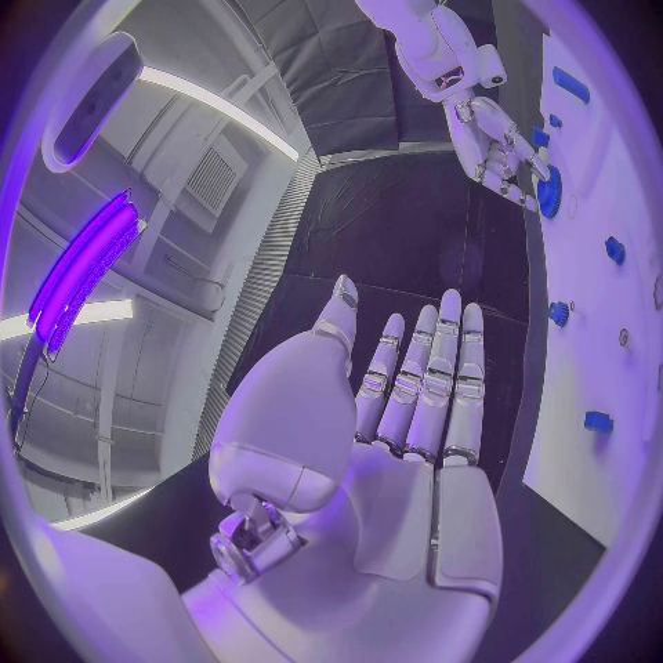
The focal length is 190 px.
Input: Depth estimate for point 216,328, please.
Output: About 150.7 cm.
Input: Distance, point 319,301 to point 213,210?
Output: About 173.8 cm.
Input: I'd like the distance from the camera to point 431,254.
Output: About 73.0 cm.
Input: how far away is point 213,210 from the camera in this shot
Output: About 164.5 cm.
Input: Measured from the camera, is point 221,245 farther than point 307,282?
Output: Yes.
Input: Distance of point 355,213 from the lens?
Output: About 98.1 cm.
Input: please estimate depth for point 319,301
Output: About 94.7 cm.
